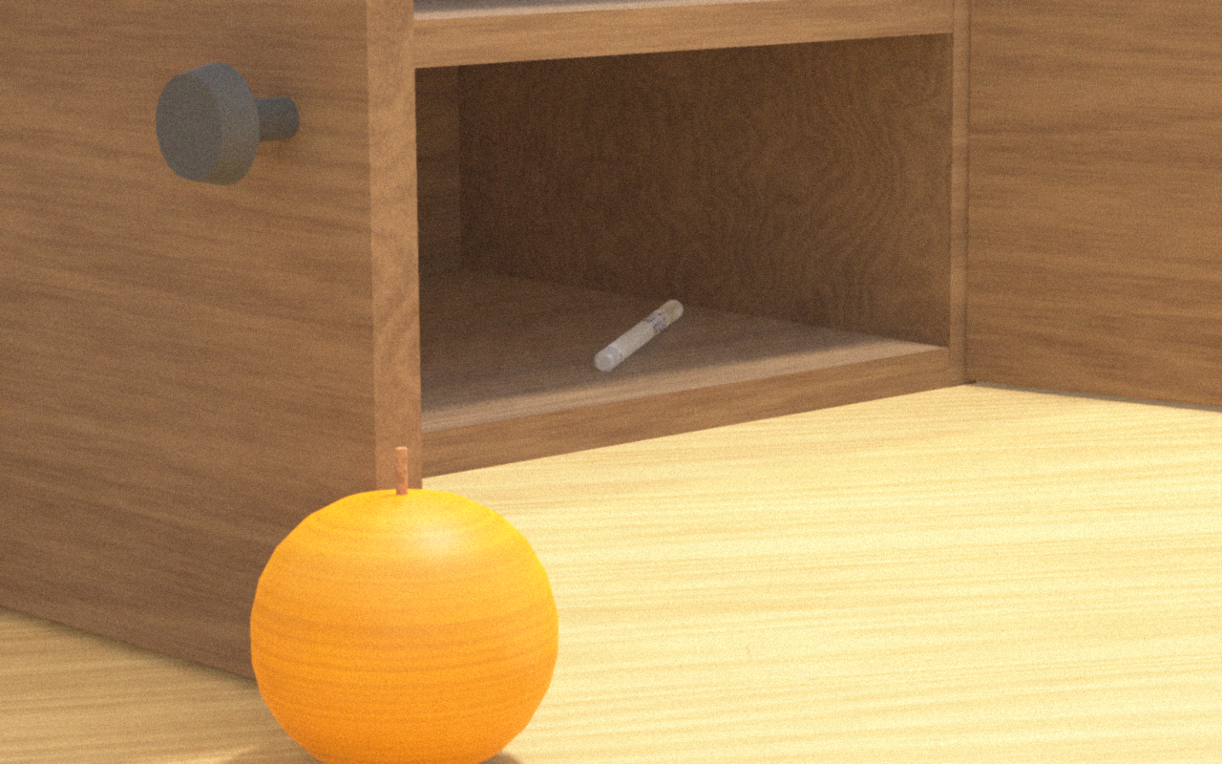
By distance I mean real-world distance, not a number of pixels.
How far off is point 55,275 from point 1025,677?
0.861 feet

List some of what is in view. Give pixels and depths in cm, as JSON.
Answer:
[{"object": "pen", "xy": [637, 336], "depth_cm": 112.8}]

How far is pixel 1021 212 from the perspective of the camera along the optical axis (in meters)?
1.118

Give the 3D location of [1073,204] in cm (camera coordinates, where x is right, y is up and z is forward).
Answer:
(16.7, 6.4, 110.5)

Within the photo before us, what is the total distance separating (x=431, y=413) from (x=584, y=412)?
0.170ft

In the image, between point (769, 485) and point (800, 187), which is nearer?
point (769, 485)

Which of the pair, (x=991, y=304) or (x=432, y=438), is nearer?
(x=432, y=438)

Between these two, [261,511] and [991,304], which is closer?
[261,511]

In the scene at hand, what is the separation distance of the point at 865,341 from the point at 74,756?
1.718 ft

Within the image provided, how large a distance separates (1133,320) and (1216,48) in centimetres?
10.2

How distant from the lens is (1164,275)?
42.87 inches

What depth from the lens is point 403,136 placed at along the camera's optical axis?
0.690 m

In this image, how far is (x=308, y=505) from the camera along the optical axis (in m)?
0.715

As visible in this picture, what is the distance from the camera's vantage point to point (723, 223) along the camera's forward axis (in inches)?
48.12

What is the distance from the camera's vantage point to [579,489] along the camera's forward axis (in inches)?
37.95

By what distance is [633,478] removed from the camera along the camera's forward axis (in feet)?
3.213

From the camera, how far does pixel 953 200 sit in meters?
1.126

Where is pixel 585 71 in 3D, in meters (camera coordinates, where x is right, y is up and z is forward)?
(-0.011, 0.130, 1.276)
